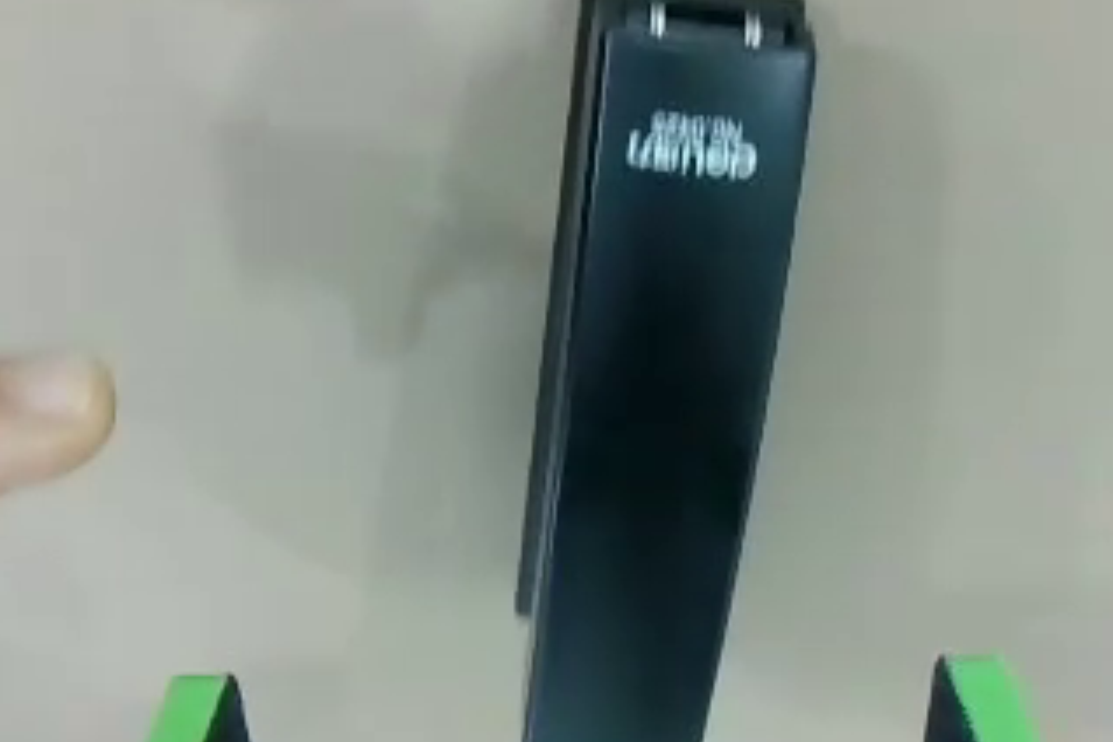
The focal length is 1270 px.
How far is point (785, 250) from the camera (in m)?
0.17
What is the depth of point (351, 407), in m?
0.22
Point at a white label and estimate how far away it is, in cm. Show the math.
Pixel: (684, 145)
Edge pixels: (627, 141), (753, 152)
Apparent span = sqrt((753 - 627)**2 + (152 - 141)**2) = 126 px
True span ~ 1.6 cm
Distance = focal length * true span / apparent span = 1270 * 1.6 / 126 = 16.1 cm
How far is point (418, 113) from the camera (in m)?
0.19
